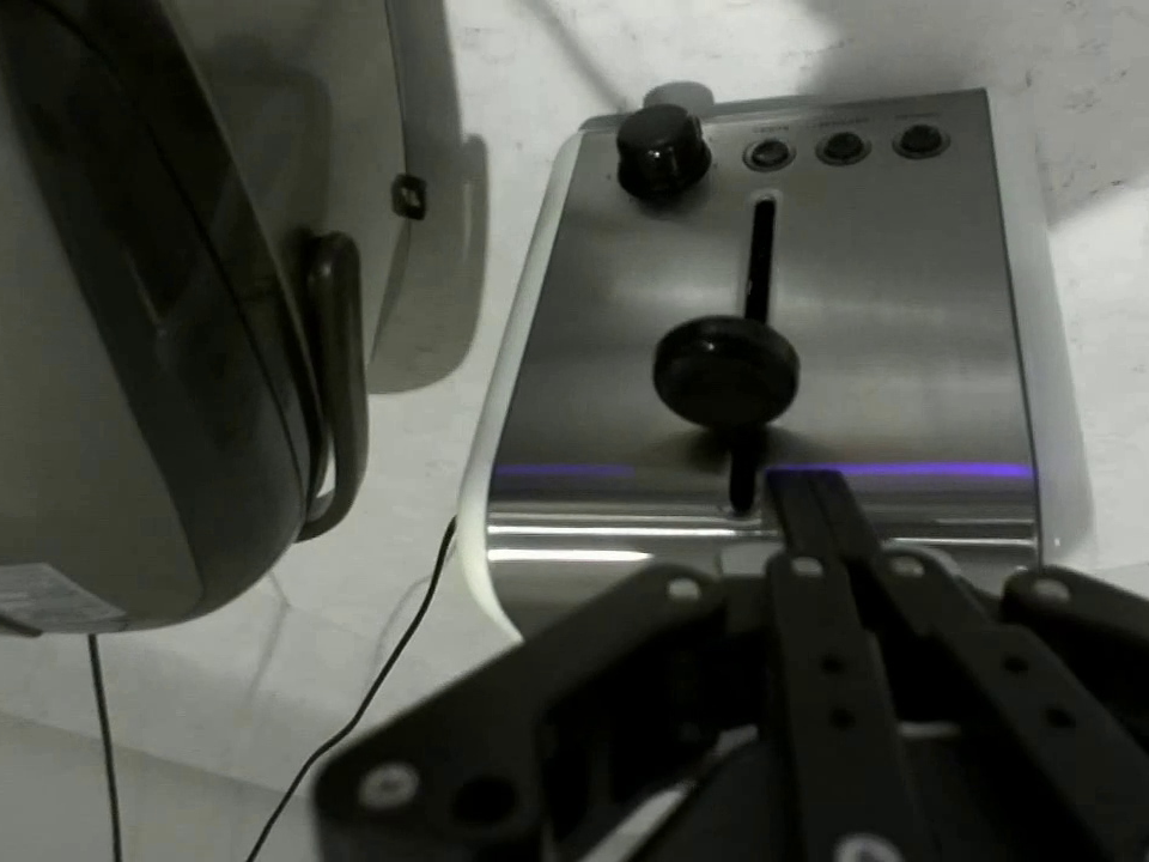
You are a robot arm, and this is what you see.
**I need the width of the black dial near x=661, y=149.
A) 27 millimeters B) 52 millimeters**
A)

**Kindly provide the distance between the black dial near x=661, y=149 and the narrow slit near x=759, y=259.
A) 44 millimeters B) 67 millimeters**
A)

